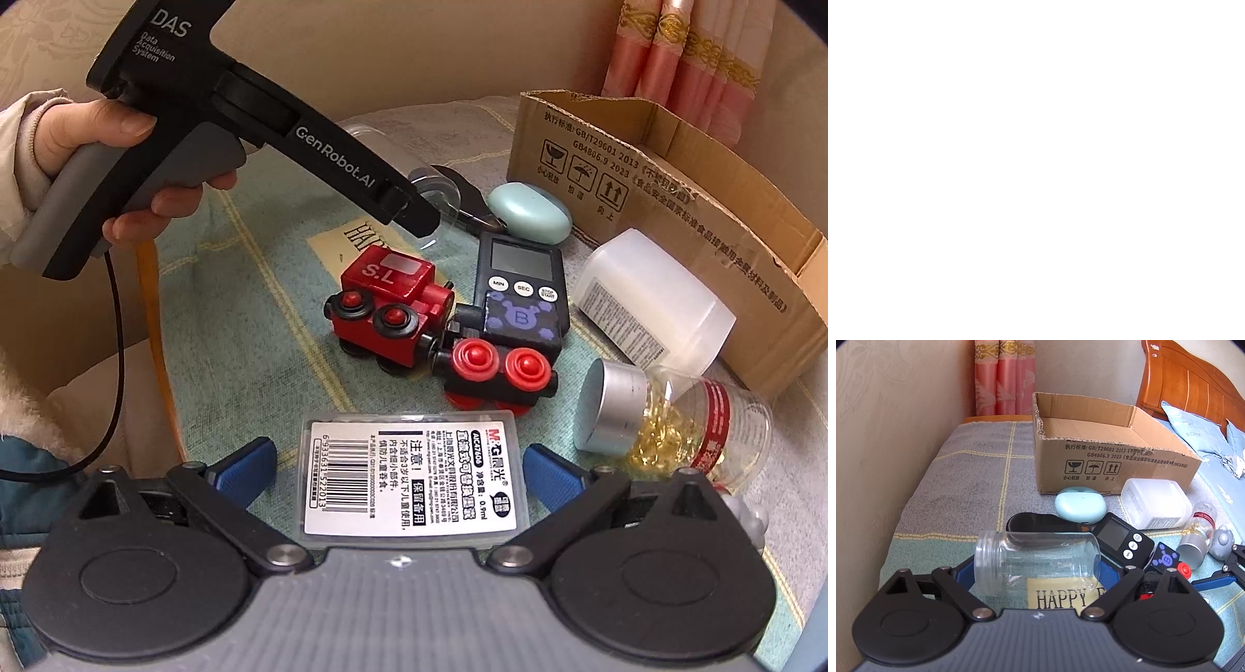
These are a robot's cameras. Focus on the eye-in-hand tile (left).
### How far does the camera sit from the black timer at (520, 282)?
roughly 19.9cm

### Measure the barcode label at (409, 475) to the black timer at (520, 282), straight line.
roughly 12.1cm

### Check which of the red toy train at (394, 306) and the jar at (438, 189) is farther from the camera.
the jar

### please estimate depth for the capsule bottle at (673, 419)
roughly 12.1cm

### depth check: the white plastic tub at (652, 306) vs point (647, 372), which is farther
the white plastic tub at (652, 306)

### How far back from the lens is the barcode label at (409, 475)?
roughly 13.9cm

### Which is closer to the camera if you compare point (345, 132) and point (685, 472)?
point (685, 472)

### If I'm looking through this camera, how far away is point (436, 251)?
roughly 22.5cm

